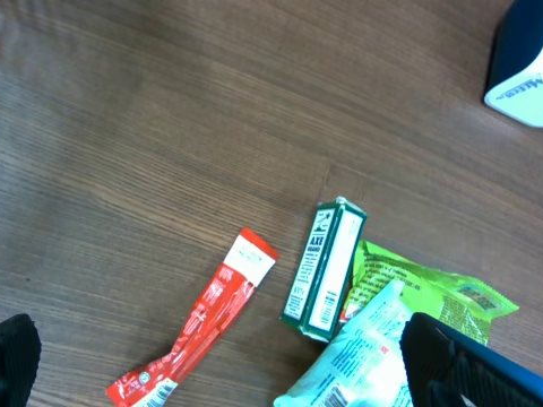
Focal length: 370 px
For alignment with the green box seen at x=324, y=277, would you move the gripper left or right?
right
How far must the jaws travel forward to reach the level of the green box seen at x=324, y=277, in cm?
13.4 cm
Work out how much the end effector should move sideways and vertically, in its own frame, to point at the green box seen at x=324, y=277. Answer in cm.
right: 7.0 cm, then down: 8.4 cm
